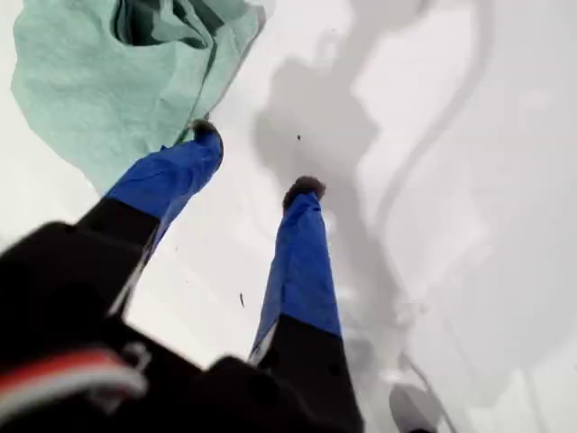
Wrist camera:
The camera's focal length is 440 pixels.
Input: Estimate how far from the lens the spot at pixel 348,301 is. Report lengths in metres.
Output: About 0.325 metres from the camera.
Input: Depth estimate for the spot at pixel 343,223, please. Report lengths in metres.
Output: Around 0.305 metres.
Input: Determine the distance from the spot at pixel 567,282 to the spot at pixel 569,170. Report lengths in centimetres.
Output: 6.9 centimetres
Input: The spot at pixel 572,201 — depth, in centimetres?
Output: It's 25.4 centimetres away.
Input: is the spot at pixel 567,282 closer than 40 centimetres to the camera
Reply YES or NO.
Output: YES
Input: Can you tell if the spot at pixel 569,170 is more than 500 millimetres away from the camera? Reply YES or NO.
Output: NO
